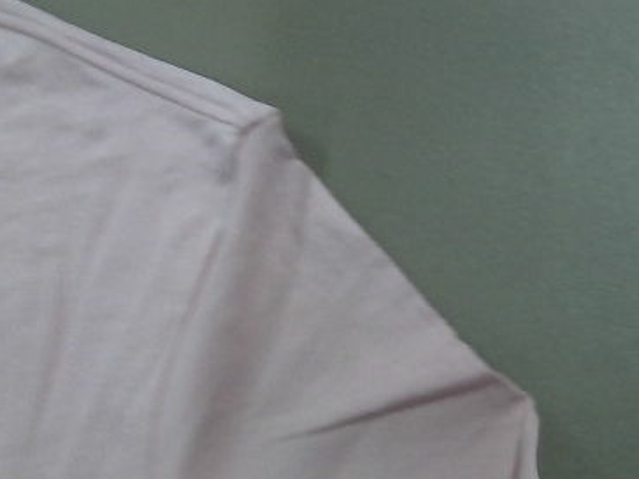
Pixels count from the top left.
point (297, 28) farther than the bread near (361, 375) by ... not visible
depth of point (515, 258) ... 23 cm
